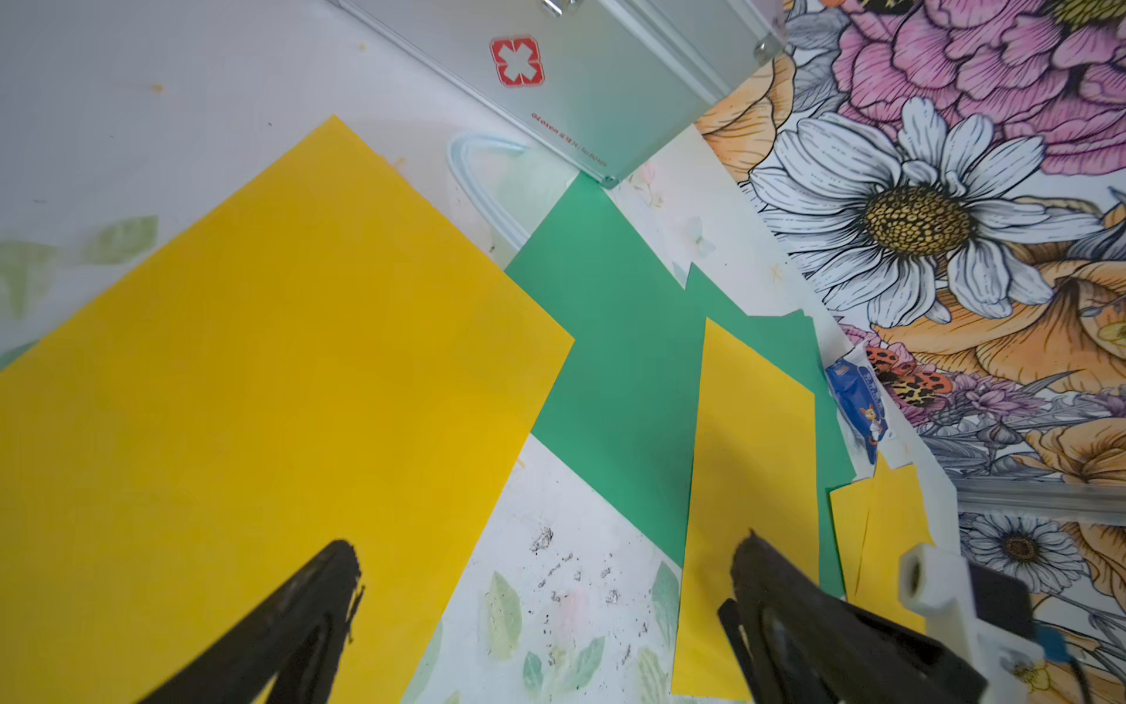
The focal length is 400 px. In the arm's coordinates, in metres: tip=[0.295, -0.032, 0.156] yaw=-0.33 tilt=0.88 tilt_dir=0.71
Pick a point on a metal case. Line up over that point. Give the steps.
Metal case: pixel (610, 92)
Spot straight below the gripper: (411, 503)
Error right in the picture ≈ 0.097 m
Error up in the picture ≈ 0.251 m
Picture right, in the arm's axes = (cos(yaw), sin(yaw)) = (cos(-0.33), sin(-0.33)) = (0.946, -0.324)
Picture up, in the arm's axes = (-sin(yaw), cos(yaw)) = (0.324, 0.946)
Move = error right × picture right + error up × picture up = 0.097 × (0.946, -0.324) + 0.251 × (0.324, 0.946) = (0.173, 0.206) m
Target = tip + move = (0.295, -0.032) + (0.173, 0.206) = (0.468, 0.174) m
Distance to move = √(0.173² + 0.206²) = 0.269 m
Lined up already (within 0.02 m)? 0.269 ≥ 0.02, so no
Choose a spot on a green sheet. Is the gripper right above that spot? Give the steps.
Green sheet: pixel (616, 366)
Spot straight below the gripper: (411, 503)
Error right in the picture ≈ 0.154 m
Error up in the picture ≈ 0.089 m
Picture right, in the arm's axes = (cos(yaw), sin(yaw)) = (cos(-0.33), sin(-0.33)) = (0.946, -0.324)
Picture up, in the arm's axes = (-sin(yaw), cos(yaw)) = (0.324, 0.946)
Move = error right × picture right + error up × picture up = 0.154 × (0.946, -0.324) + 0.089 × (0.324, 0.946) = (0.175, 0.034) m
Target = tip + move = (0.295, -0.032) + (0.175, 0.034) = (0.470, 0.002) m
Distance to move = √(0.175² + 0.034²) = 0.178 m
Lined up (within 0.02 m)? 0.178 ≥ 0.02, so no
